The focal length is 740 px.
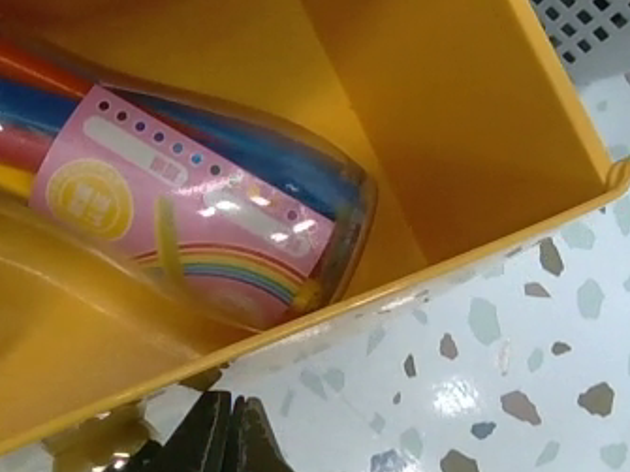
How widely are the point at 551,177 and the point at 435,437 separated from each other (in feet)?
0.577

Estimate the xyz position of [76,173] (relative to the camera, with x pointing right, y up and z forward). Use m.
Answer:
(-0.051, 0.013, 0.154)

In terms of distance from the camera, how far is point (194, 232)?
155 mm

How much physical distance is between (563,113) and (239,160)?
0.067m

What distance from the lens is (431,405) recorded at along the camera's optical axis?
1.017 feet

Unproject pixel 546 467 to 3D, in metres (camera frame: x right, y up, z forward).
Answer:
(0.100, -0.101, 0.318)

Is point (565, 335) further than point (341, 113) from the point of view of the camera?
Yes

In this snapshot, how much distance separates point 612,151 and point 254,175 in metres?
0.278

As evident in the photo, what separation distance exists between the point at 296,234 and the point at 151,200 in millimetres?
32

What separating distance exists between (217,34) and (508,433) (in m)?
0.209

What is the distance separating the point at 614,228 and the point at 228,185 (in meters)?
0.267

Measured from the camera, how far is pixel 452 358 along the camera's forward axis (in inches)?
12.57

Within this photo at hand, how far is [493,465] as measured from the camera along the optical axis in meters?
0.310

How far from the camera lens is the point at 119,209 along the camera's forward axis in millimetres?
155

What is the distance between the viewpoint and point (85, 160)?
0.154 metres

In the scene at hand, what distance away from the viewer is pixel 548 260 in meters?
0.350

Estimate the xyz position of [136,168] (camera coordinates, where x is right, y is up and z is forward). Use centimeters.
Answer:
(-3.8, 1.4, 15.5)

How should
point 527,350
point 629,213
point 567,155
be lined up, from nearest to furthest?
point 567,155, point 527,350, point 629,213

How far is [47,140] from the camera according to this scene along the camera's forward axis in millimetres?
154

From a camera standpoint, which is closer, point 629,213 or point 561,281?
point 561,281

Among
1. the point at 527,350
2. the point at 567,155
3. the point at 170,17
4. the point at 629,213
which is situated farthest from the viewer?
the point at 629,213

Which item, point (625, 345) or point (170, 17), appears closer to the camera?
point (170, 17)

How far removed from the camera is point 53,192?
0.156 metres
